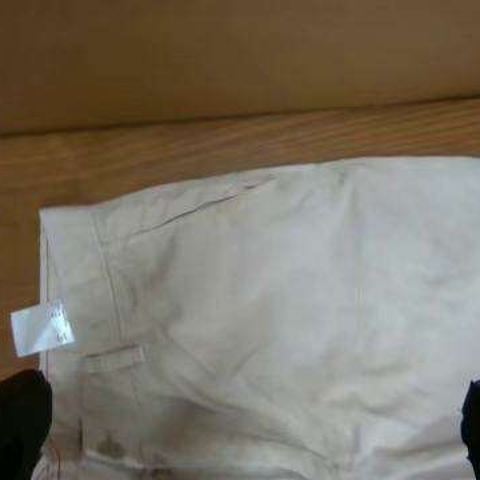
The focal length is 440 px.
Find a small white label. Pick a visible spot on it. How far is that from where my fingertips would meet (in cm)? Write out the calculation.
Where the fingertips would meet: pixel (256, 395), depth: about 9.5 cm
Small white label: pixel (40, 322), depth: about 35.0 cm
Forward = object depth - fingertip depth = 35.0 - 9.5 = 25.5 cm
Right of the fingertips: about -17.8 cm
Down from the fingertips: about 3.2 cm
Distance = sqrt(forward^2 + right^2 + down^2) = sqrt(25.5^2 + (-17.8)^2 + 3.2^2) = 31.3 cm
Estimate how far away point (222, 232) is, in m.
0.384
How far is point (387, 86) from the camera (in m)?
0.390
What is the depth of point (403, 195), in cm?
41.1
